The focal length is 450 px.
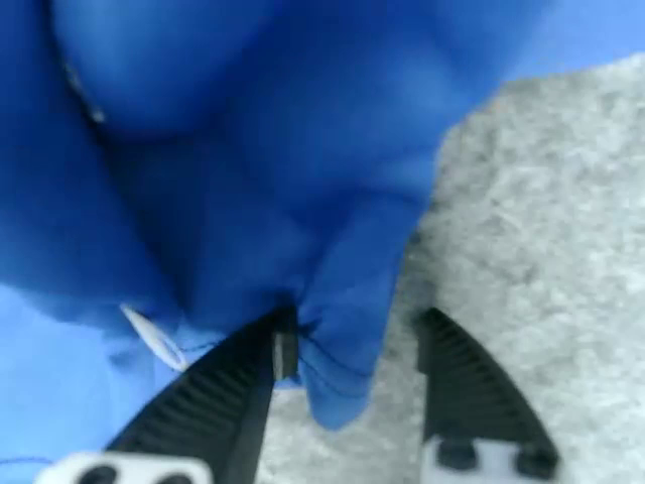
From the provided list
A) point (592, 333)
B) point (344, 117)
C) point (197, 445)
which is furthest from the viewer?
point (592, 333)

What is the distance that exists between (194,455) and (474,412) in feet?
0.170

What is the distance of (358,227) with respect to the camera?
116 millimetres

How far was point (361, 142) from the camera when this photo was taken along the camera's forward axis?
10.8 centimetres

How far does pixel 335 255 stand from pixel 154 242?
0.162 ft

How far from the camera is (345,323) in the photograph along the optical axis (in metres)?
0.125

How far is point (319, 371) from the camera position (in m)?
0.129

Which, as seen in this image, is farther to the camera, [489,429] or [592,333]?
[592,333]

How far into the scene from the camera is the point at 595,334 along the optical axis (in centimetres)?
13.1

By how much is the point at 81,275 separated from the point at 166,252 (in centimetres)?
2.5

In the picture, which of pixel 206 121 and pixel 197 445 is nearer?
pixel 197 445

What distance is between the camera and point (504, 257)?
4.88 inches

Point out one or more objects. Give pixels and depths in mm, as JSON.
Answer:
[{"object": "blue shirt", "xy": [253, 151], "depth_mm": 113}]

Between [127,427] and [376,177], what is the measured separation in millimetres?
76

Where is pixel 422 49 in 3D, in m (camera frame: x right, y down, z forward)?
(0.022, -0.042, 0.100)

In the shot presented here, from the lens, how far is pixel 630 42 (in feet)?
0.322

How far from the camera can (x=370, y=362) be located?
12.8 cm

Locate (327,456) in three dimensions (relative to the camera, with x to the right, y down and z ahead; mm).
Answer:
(2, 72, 155)
